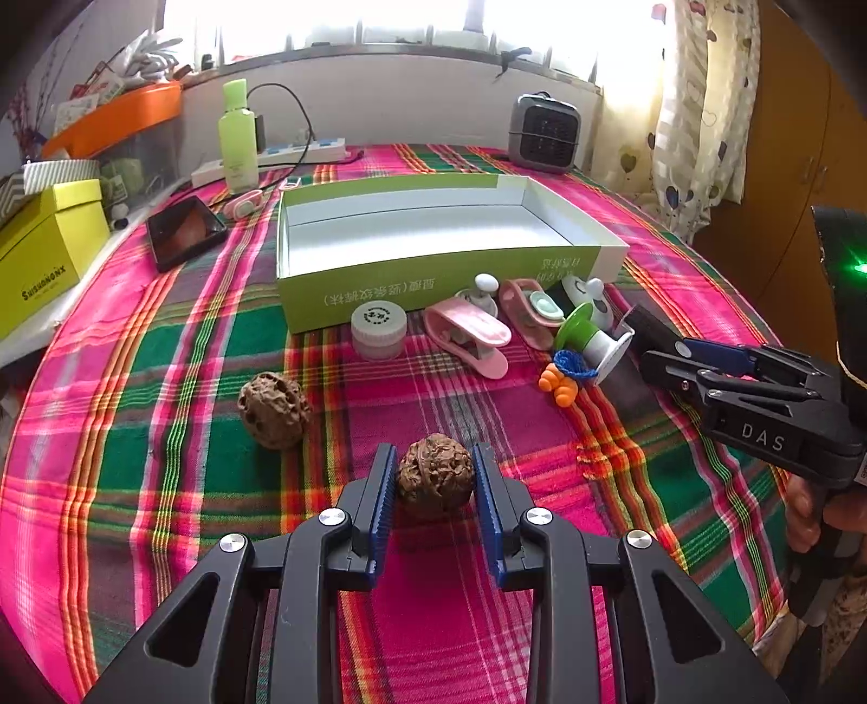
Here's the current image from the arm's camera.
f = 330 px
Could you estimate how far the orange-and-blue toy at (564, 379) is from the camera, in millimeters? 146
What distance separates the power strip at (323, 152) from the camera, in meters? 0.399
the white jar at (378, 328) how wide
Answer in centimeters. 2.6
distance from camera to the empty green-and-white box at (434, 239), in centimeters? 24.3
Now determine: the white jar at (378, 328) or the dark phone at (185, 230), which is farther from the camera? dark phone
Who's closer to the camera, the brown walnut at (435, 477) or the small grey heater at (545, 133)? brown walnut
